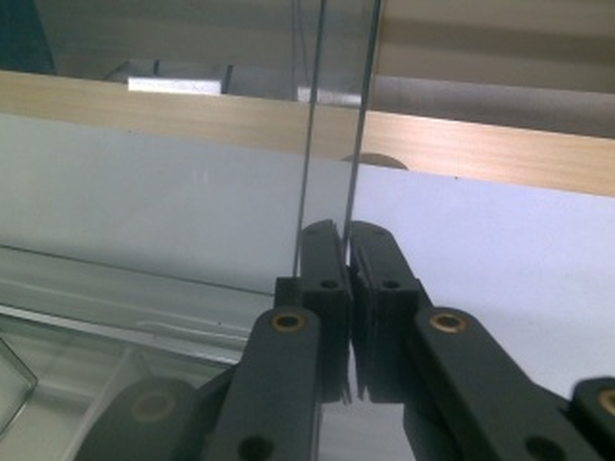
Input: What depth does the camera see pixel <412, 131> at (m)? Format: JSON
Output: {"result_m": 0.307}
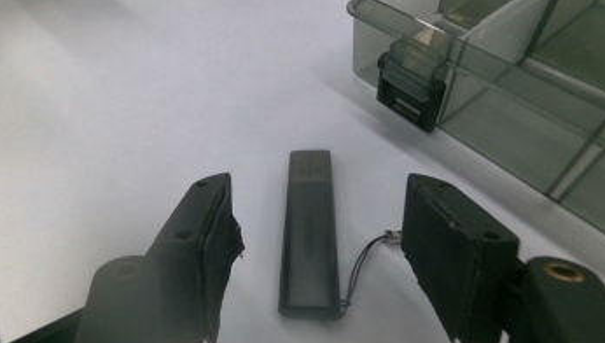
Input: What depth does the camera see pixel <201, 35> at (m)? Format: JSON
Output: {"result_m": 0.209}
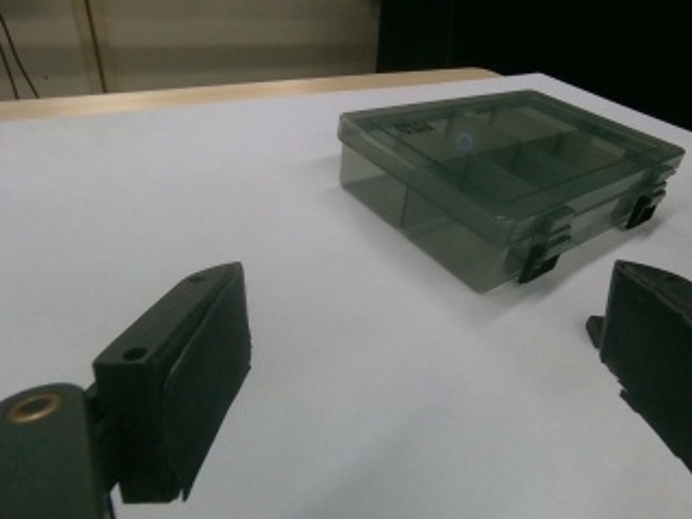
Input: What depth does the camera see pixel <180, 483> at (m)? Format: JSON
Output: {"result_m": 0.070}
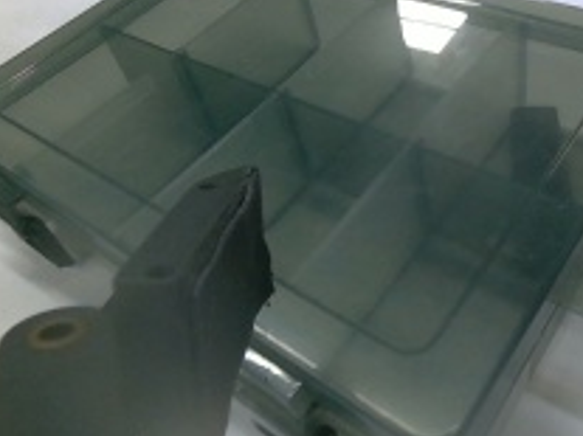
Input: What depth does the camera see pixel <443, 293> at (m)? Format: JSON
Output: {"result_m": 0.121}
